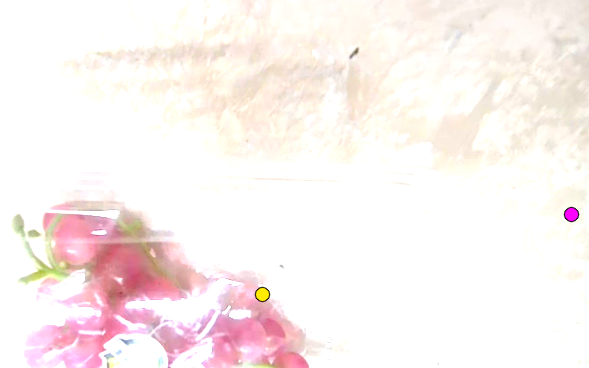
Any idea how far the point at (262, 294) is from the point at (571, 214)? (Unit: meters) 0.154 m
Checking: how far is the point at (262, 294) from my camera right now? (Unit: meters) 0.187 m
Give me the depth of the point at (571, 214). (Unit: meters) 0.210 m
